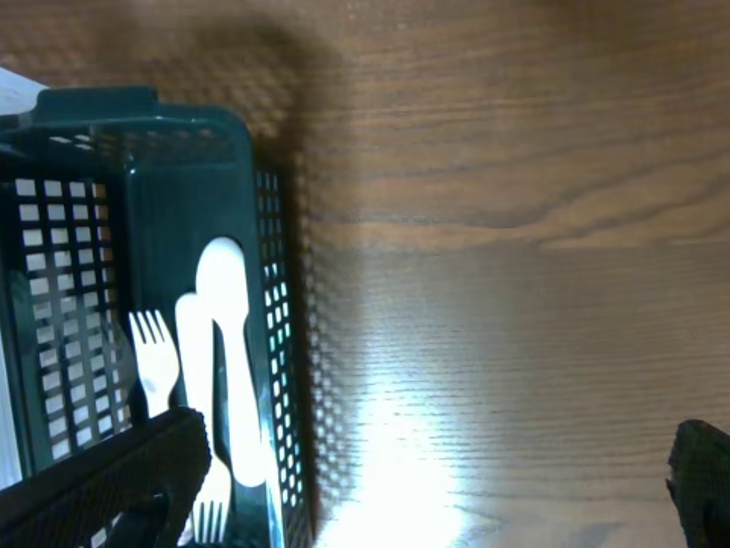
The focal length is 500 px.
- Which way should you move, and how far in each direction, so you point directly at the black basket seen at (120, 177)? A rough figure will do.
- left: 8 in / up: 0 in
- How far ahead of the fingertips, along the gripper's axis, is the white plastic utensil seen at (221, 271)? A rough figure will do.
- 8 in
- how far sideways is the white plastic utensil seen at (221, 271) from the tool tip
A rough figure will do.
- left: 5 in
- Tell me the along-axis distance from the gripper's tips to the black basket. A rough figure will do.
- 9 in
